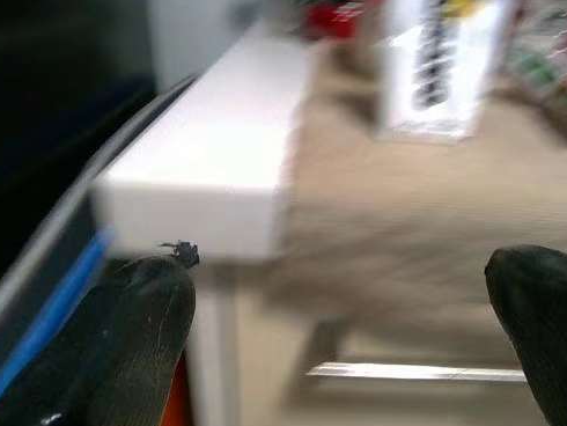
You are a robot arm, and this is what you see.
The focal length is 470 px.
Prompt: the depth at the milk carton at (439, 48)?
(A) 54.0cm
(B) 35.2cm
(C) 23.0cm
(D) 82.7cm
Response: C

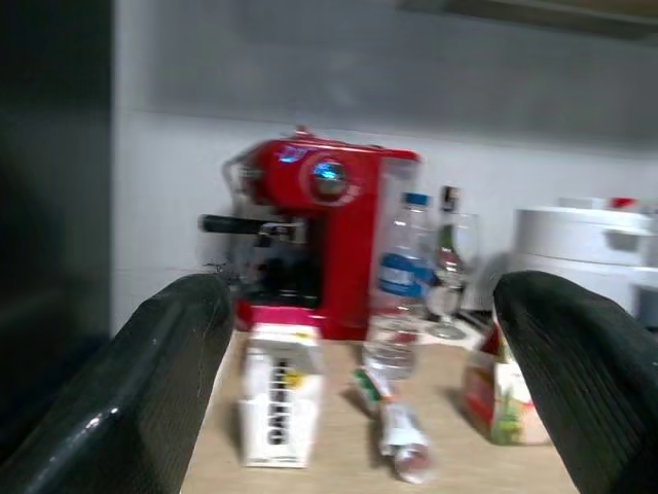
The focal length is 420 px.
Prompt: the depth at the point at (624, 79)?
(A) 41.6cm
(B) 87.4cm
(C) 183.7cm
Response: B

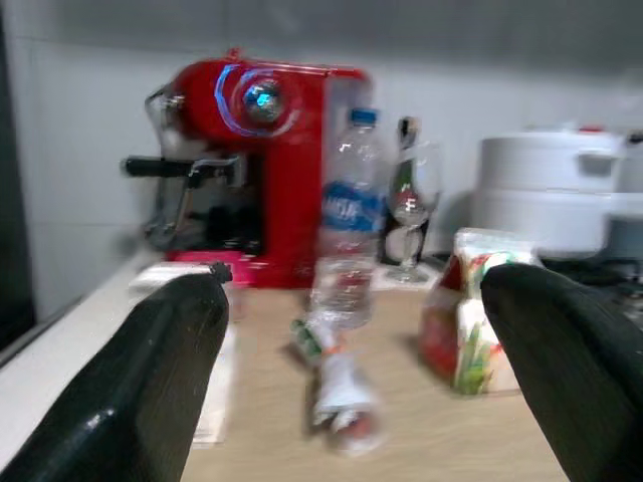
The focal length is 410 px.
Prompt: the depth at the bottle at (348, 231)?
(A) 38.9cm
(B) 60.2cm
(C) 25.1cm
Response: A

